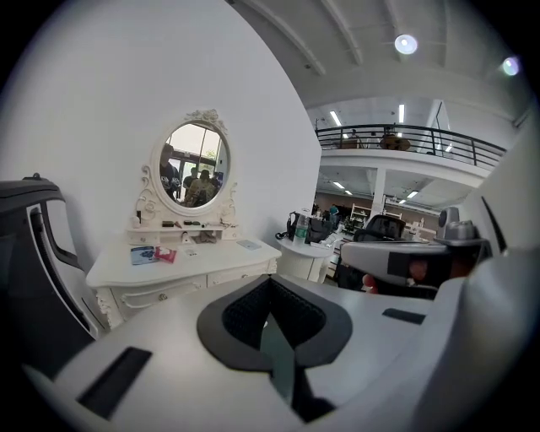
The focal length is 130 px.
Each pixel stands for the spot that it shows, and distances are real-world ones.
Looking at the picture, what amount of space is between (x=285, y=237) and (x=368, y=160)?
3.390 m

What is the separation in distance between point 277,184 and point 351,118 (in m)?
5.413

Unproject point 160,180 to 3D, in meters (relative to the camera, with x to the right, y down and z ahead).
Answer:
(-0.620, -0.195, 0.586)

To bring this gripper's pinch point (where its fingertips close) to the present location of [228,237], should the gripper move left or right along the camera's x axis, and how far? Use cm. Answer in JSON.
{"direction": "left", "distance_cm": 29.4}

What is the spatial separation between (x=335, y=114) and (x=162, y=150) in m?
5.956

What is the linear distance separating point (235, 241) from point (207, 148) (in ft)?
2.162

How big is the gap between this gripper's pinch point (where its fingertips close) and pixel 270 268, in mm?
765

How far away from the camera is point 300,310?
7.1cm

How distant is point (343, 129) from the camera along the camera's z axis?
10.909 ft

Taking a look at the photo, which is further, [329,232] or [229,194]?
[329,232]

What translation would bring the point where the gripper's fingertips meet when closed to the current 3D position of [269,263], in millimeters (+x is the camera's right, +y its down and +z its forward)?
(-9, 259, 683)

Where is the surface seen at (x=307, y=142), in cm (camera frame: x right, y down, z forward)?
(50.1, -97.1, 152.7)

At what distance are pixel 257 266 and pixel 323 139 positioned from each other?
15.109 feet

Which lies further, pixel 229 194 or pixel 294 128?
pixel 294 128

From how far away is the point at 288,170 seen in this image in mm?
1355

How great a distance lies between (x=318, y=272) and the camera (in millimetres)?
1062

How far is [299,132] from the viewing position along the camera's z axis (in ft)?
4.481

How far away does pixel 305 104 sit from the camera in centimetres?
390.2

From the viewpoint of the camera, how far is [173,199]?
667mm

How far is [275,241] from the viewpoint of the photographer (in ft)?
4.856

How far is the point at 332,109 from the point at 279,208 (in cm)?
524.5

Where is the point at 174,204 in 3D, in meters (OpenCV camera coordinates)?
(-0.575, -0.064, 0.666)

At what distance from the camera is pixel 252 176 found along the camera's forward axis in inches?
40.47

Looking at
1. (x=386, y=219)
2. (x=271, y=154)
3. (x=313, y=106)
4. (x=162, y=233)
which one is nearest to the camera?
(x=162, y=233)

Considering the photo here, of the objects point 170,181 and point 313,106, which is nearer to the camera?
point 170,181

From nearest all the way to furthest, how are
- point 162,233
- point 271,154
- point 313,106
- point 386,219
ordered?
1. point 162,233
2. point 386,219
3. point 271,154
4. point 313,106

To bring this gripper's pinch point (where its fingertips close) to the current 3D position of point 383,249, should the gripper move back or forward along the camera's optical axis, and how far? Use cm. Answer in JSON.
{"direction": "back", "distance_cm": 3.4}
